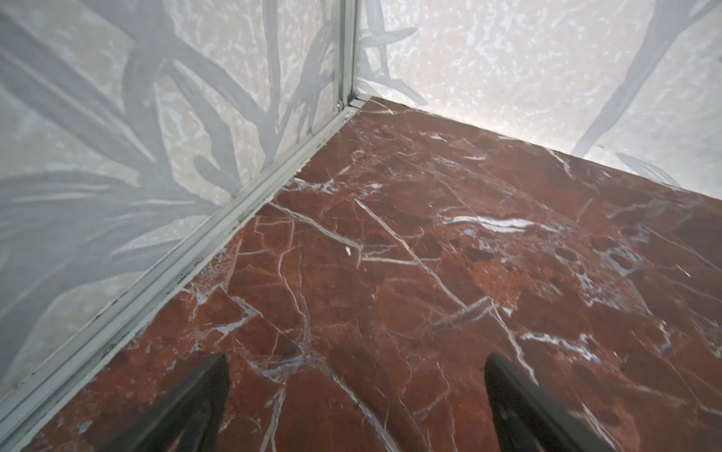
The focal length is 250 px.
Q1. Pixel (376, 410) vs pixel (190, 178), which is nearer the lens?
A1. pixel (376, 410)

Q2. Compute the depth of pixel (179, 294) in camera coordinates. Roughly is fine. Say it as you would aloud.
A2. one hundred ninety-one millimetres

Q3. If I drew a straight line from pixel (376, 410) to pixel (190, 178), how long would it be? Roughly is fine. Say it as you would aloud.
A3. two hundred sixty-four millimetres

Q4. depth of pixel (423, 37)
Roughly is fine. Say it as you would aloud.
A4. three hundred eighty-three millimetres

